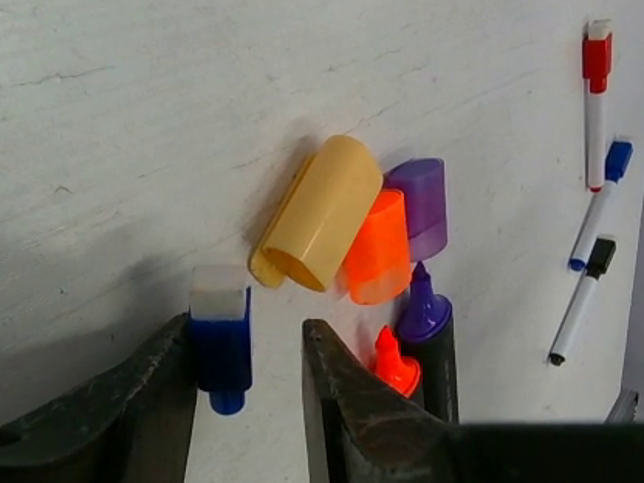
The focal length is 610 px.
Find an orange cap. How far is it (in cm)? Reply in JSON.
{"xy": [398, 372], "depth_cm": 21.7}
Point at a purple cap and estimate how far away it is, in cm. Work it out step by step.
Location: (420, 178)
Edges: (414, 160), (417, 261)
Span in pixels = sqrt((417 - 414)**2 + (261 - 160)**2) = 101 px
Physical span ~ 3.5 cm
Distance from the camera = focal length * physical span / span in pixels = 610 * 3.5 / 101 = 21.1 cm
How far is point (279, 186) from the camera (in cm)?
16.9
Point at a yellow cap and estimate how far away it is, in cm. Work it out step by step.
Location: (305, 242)
Edges: (287, 276), (360, 144)
Span in pixels = sqrt((360 - 287)**2 + (276 - 144)**2) = 151 px
Physical span ~ 4.1 cm
Distance from the camera = focal length * physical span / span in pixels = 610 * 4.1 / 151 = 16.6 cm
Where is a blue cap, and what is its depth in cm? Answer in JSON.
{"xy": [615, 164], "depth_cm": 41.8}
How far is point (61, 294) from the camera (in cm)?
12.5
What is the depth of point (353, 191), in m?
0.166
